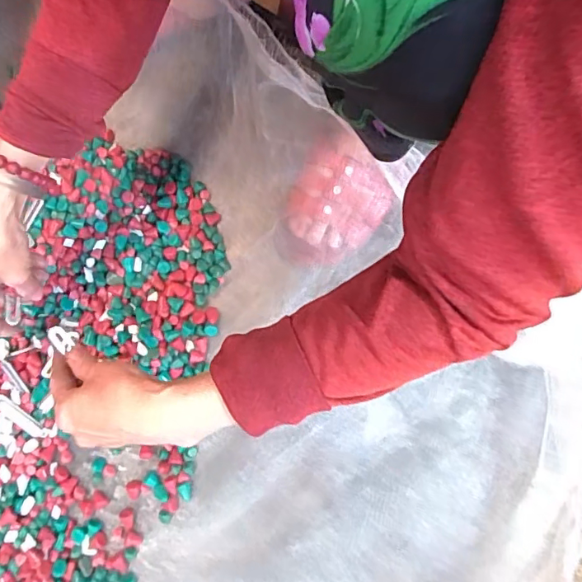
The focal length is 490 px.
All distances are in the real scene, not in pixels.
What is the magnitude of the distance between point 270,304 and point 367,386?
0.212 metres

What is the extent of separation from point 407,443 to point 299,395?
0.778 ft

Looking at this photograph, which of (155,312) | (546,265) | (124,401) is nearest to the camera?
(546,265)

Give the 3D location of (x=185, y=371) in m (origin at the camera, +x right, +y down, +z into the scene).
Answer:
(-0.109, 0.078, 0.503)

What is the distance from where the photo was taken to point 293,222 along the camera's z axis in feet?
1.674

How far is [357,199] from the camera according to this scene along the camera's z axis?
1.638ft

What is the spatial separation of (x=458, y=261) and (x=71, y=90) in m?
0.286

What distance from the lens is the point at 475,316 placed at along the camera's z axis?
271 millimetres

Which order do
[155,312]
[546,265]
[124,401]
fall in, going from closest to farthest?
[546,265], [124,401], [155,312]

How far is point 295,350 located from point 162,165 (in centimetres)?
31.9

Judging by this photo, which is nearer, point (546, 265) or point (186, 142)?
point (546, 265)

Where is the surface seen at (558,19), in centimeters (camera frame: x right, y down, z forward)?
(7.2, -7.5, 13.6)

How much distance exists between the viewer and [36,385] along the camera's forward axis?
49.9 cm

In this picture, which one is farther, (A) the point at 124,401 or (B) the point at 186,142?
(B) the point at 186,142

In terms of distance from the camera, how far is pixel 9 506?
1.548 feet

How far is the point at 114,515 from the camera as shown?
0.498m

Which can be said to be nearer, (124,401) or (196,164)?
(124,401)

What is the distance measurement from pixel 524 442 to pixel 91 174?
1.672ft

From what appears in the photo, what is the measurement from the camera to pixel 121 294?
492 mm

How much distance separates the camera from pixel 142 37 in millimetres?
345

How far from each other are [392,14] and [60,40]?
0.267 m

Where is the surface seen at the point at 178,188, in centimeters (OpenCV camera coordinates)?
(-12.5, -11.4, 51.9)

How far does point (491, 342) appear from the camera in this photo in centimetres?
28.1
